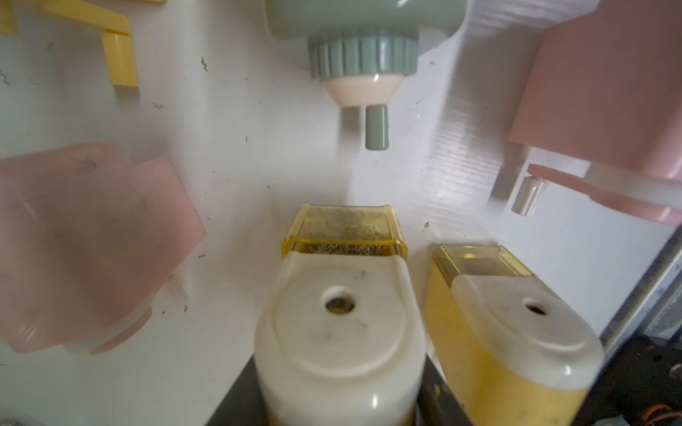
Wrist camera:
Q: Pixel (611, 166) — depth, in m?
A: Approximately 0.087 m.
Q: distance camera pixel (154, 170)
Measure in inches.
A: Approximately 5.1 in.
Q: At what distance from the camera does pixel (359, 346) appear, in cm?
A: Approximately 6.8 cm.
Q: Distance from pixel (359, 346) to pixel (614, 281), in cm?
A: Approximately 21.4 cm.
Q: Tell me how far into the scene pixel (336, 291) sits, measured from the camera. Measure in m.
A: Approximately 0.080 m.
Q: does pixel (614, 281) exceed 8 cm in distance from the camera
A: Yes.
